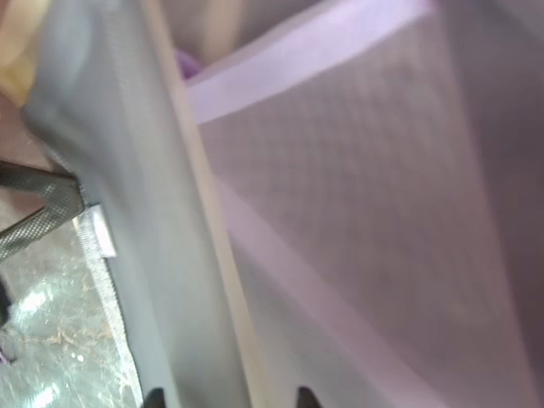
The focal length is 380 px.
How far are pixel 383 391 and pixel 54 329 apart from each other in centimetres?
17.6

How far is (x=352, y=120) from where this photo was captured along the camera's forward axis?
10.5cm

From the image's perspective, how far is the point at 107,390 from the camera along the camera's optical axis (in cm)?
19.4

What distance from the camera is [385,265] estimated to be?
114 mm

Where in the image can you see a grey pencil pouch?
[146, 230]

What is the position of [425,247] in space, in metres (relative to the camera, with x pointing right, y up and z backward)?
(0.041, -0.011, -0.108)

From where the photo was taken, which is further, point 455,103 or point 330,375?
point 330,375

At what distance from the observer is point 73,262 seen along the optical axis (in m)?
0.177

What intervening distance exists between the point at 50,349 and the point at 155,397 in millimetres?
165

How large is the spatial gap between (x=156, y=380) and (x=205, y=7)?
14.5cm

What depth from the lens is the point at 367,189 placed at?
10.9 centimetres

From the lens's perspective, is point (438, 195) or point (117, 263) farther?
point (117, 263)

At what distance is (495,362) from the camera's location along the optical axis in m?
0.109

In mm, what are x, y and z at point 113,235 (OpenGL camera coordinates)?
(-65, -12, -147)

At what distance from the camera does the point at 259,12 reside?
0.349ft

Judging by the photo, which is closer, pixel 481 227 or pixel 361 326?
pixel 481 227

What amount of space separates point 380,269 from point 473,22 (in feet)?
0.204

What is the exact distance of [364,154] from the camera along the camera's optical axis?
4.21 inches
